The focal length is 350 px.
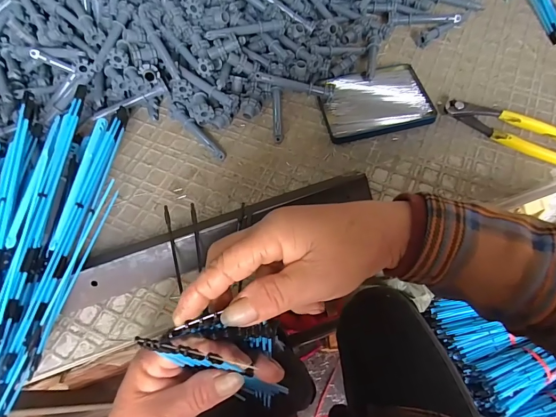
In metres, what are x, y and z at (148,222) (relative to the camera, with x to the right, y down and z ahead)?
(-0.137, 0.014, 0.385)

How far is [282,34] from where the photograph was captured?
17.41 inches

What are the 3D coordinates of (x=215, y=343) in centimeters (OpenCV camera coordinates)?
(-4.1, 8.9, 23.6)

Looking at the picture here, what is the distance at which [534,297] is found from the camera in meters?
0.201

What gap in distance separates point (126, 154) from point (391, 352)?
0.479m

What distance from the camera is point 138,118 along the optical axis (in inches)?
17.83

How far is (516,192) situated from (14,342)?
0.478 meters

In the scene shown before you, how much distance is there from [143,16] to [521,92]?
0.470m

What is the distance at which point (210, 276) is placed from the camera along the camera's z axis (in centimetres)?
19.8

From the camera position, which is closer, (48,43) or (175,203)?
(175,203)

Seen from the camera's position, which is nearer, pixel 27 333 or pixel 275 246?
pixel 275 246

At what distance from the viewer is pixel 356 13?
483 millimetres

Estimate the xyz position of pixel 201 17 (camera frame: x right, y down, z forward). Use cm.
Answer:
(-9.0, -22.7, 42.0)

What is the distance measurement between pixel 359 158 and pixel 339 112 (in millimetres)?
67

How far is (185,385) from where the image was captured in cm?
23.4

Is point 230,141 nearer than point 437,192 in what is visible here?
No

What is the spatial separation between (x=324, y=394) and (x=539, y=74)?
0.882 m

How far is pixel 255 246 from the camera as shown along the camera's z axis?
19.8 cm

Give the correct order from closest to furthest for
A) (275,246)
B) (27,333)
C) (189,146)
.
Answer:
1. (275,246)
2. (27,333)
3. (189,146)

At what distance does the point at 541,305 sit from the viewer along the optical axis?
0.202 metres

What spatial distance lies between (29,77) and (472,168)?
546 millimetres

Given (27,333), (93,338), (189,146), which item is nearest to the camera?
(27,333)

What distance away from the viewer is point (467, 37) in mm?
466
